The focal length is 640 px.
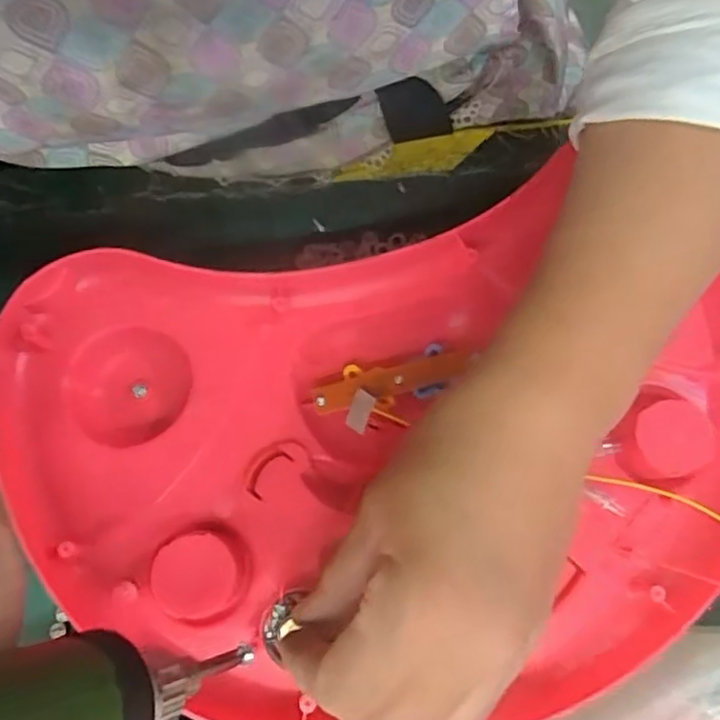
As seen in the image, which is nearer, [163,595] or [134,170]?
[163,595]

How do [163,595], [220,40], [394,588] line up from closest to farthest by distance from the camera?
[394,588], [220,40], [163,595]

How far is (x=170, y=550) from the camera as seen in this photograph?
262mm

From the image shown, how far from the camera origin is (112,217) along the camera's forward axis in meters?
0.352

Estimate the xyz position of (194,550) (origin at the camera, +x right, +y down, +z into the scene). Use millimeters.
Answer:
(-66, 76, 262)

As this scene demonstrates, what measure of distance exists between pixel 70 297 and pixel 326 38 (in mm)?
169

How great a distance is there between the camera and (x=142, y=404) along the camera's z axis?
1.003ft

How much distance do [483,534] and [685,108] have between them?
0.520 feet

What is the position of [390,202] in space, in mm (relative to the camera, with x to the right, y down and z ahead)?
(17, -88, 354)

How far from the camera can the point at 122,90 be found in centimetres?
21.6

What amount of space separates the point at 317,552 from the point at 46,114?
0.647ft

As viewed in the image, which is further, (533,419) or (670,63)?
(670,63)

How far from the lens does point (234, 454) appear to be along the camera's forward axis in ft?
0.924

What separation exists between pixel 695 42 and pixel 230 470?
0.790 feet

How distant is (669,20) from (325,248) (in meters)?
0.182

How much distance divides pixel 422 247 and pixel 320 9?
0.120 m

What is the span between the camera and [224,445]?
283 mm

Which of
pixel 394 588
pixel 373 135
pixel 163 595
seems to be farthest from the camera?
pixel 373 135

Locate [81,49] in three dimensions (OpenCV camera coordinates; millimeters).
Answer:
(-87, -97, 198)

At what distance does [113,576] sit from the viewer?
270 mm

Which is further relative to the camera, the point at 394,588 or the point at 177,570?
the point at 177,570

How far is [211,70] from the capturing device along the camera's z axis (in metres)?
0.217

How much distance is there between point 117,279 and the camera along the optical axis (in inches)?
11.75
